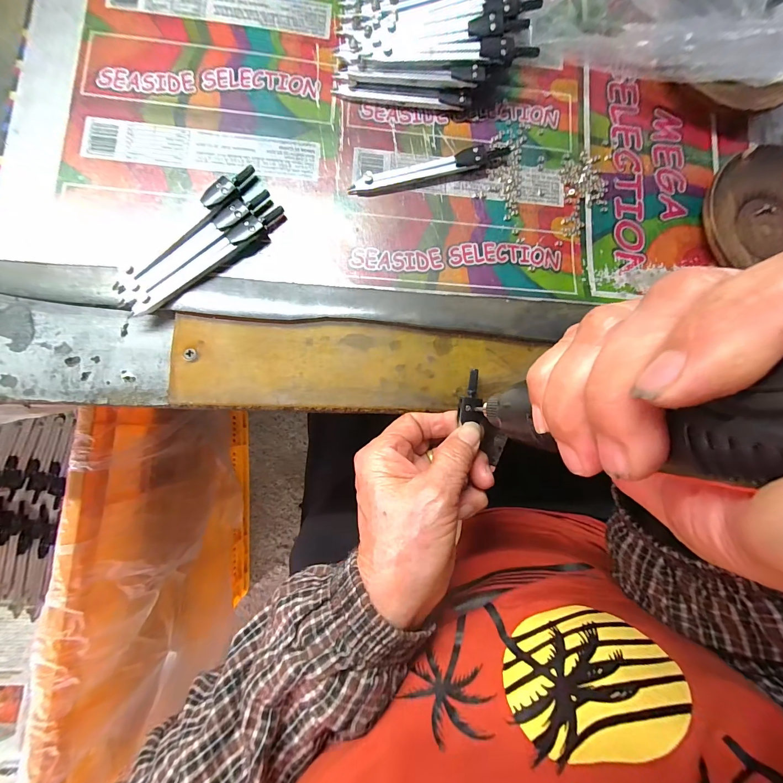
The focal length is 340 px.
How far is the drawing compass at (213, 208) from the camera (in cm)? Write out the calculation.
Edge pixels: (116, 287), (258, 177)
True span: about 11.7 cm
Span in pixels = sqrt((258 - 116)^2 + (287 - 177)^2) = 180 px
Distance = focal length * true span / span in pixels = 340 * 11.7 / 180 = 22.1 cm
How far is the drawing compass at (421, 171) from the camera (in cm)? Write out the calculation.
Edge pixels: (348, 192), (510, 151)
True span: about 11.8 cm
Span in pixels = sqrt((510 - 348)^2 + (192 - 151)^2) = 167 px
Distance = focal length * true span / span in pixels = 340 * 11.8 / 167 = 24.0 cm
